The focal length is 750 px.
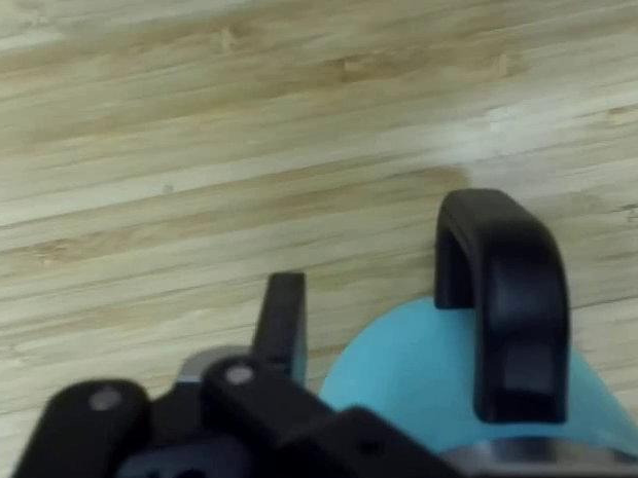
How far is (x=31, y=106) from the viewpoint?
0.237 m

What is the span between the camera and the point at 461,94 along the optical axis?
0.749 ft

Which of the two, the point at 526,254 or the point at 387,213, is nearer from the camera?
the point at 526,254

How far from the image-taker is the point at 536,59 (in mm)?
225

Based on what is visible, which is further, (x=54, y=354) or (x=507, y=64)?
(x=54, y=354)

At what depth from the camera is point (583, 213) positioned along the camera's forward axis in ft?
0.771

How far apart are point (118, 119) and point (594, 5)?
149 millimetres

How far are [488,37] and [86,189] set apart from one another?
13.3 cm

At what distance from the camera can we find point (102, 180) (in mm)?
241

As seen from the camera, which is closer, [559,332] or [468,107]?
[559,332]

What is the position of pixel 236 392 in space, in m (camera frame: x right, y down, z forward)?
(-0.012, 0.022, 0.113)

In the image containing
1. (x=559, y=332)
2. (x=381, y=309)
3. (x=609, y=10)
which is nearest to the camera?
(x=559, y=332)

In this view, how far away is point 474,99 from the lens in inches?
8.99

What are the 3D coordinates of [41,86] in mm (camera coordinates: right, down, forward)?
(-84, -46, 235)

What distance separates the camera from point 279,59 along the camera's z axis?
0.751 ft

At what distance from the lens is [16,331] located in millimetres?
254

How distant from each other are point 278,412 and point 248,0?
0.153 meters

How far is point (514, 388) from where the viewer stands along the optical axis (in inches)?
5.97

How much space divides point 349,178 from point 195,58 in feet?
0.195

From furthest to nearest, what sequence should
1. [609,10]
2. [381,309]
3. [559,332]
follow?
[381,309]
[609,10]
[559,332]

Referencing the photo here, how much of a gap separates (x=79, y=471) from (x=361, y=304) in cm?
15.5

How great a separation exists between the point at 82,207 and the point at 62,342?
46mm

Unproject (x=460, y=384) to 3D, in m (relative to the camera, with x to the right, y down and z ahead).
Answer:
(0.033, 0.034, 0.173)
